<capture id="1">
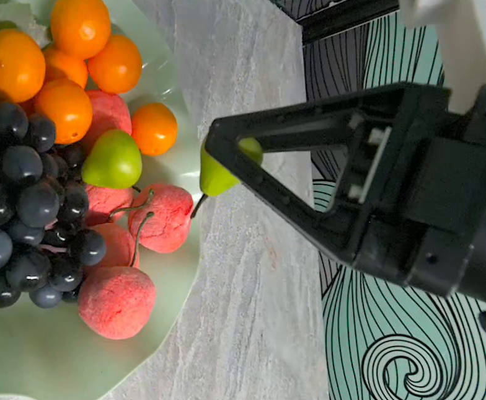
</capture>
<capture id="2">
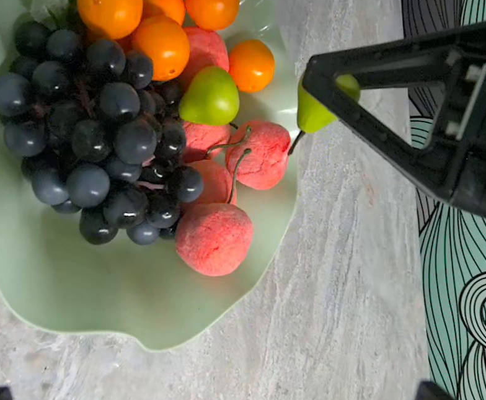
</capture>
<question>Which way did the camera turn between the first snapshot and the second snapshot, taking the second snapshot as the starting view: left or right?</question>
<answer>Right</answer>
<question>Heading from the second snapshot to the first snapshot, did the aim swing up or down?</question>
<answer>Up</answer>
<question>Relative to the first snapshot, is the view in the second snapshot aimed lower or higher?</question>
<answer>Lower</answer>
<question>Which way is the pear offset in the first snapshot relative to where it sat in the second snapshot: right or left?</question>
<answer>Left</answer>
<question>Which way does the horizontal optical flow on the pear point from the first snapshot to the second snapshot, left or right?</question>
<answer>Right</answer>
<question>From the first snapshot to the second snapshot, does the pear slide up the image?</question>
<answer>Yes</answer>
